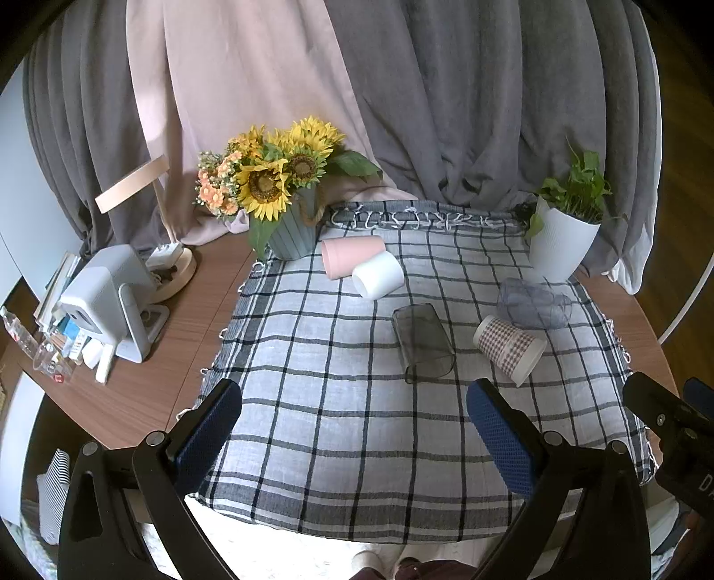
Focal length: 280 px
Looking at the spot at pixel (355, 432) and the spot at pixel (305, 98), the one further back is the spot at pixel (305, 98).
The spot at pixel (390, 509) has a depth from the camera of 23.5cm.
The camera sees the spot at pixel (237, 436) at a depth of 30.5cm.
The spot at pixel (437, 387) has a depth from the camera of 33.6cm.
The distance separating the spot at pixel (437, 387) and the spot at pixel (305, 98) is roughly 56.0cm.
The estimated depth of the spot at pixel (489, 128) from the camera is 39.2cm.
From the look of it, the spot at pixel (414, 374) is 35.4cm from the camera.
